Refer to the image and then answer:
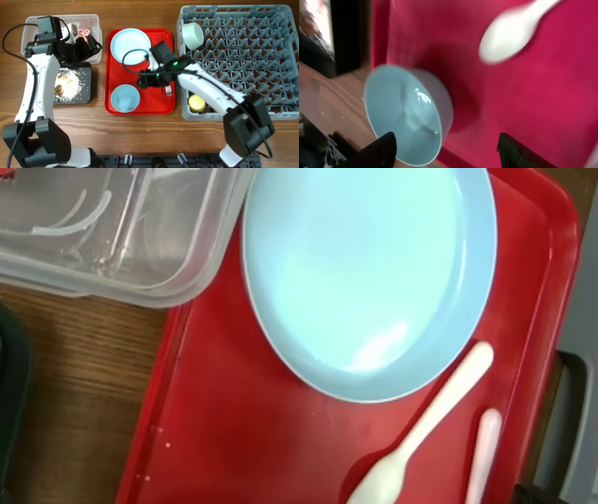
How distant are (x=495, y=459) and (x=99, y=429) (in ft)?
0.97

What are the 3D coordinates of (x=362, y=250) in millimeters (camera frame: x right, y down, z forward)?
(37, -51, 307)

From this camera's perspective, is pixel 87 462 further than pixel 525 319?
No

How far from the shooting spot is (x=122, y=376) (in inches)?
9.68

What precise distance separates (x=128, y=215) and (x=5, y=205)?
5.2 cm

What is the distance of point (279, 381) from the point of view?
0.955 feet

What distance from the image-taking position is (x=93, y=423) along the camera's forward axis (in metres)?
0.24

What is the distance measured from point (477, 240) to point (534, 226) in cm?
7.8

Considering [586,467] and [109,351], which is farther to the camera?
[586,467]

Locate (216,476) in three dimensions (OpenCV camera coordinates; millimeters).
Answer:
(-45, 77, 277)

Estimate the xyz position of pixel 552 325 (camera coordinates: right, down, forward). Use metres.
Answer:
(0.192, -0.008, 0.401)

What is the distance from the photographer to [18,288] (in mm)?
216

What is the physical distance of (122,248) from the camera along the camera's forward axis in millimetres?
231

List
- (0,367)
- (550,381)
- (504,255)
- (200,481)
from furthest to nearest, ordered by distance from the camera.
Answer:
1. (550,381)
2. (504,255)
3. (200,481)
4. (0,367)

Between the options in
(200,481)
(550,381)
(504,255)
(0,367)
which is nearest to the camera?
(0,367)

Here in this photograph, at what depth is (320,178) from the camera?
28.6cm

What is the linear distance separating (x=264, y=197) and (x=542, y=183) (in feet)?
0.71

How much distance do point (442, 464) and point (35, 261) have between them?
29.5cm

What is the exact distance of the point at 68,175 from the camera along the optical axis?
218 mm

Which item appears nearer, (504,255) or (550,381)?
(504,255)

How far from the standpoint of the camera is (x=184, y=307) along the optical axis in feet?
0.83

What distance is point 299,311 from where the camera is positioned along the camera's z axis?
11.37 inches

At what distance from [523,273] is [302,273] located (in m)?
0.19
